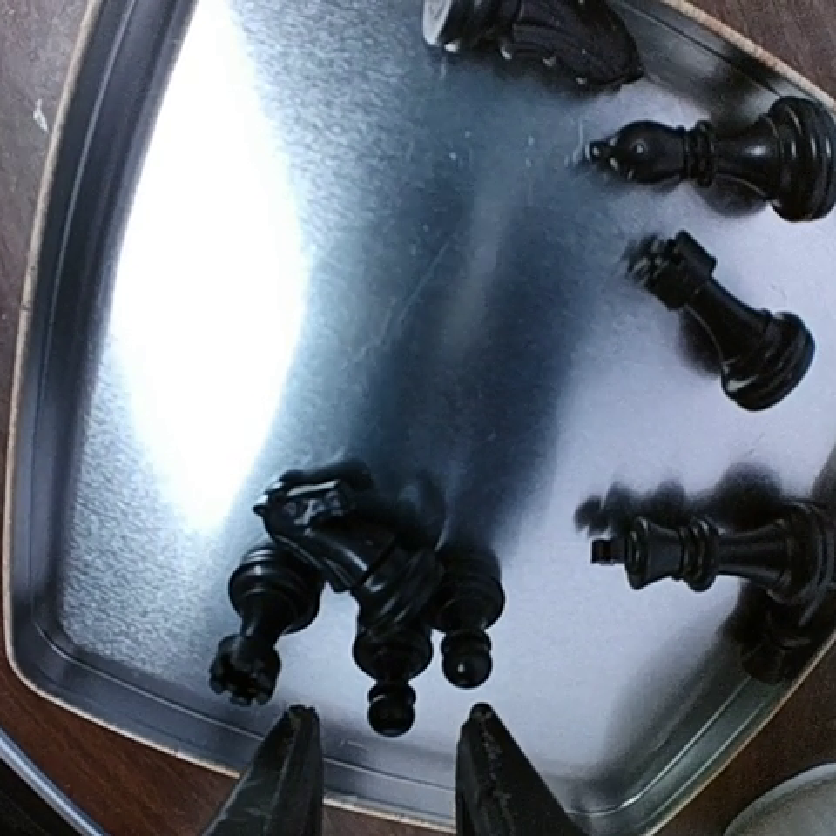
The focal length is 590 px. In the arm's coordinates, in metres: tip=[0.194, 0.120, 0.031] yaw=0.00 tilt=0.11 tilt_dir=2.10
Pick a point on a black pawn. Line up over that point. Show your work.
Black pawn: pixel (784, 155)
Spot straight below the gripper: (388, 713)
Error right in the image: about 0.058 m
Error up in the image: about 0.094 m
Image right, in the arm's axes = (cos(yaw), sin(yaw)) = (cos(0.00), sin(0.00)) = (1.000, 0.000)
Image up, in the arm's axes = (-sin(yaw), cos(yaw)) = (0.000, 1.000)
Move = error right * image right + error up * image up = 0.058 * (1.000, 0.000) + 0.094 * (0.000, 1.000) = (0.058, 0.094) m
Target = tip + move = (0.194, 0.120) + (0.058, 0.094) = (0.252, 0.214) m
Distance to move = sqrt(0.058^2 + 0.094^2) = 0.110 m
Lined up to begin with (within 0.02 m)? 0.110 >= 0.02, so no
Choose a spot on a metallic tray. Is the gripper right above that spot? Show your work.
Metallic tray: pixel (328, 242)
Spot straight below the gripper: (388, 713)
Error right in the image: about -0.009 m
Error up in the image: about 0.078 m
Image right, in the arm's axes = (cos(yaw), sin(yaw)) = (cos(0.00), sin(0.00)) = (1.000, 0.000)
Image up, in the arm's axes = (-sin(yaw), cos(yaw)) = (0.000, 1.000)
Move = error right * image right + error up * image up = -0.009 * (1.000, 0.000) + 0.078 * (0.000, 1.000) = (-0.009, 0.078) m
Target = tip + move = (0.194, 0.120) + (-0.009, 0.078) = (0.185, 0.198) m
Distance to move = sqrt((-0.009)^2 + 0.078^2) = 0.079 m
Lined up (within 0.02 m)? 0.079 >= 0.02, so no
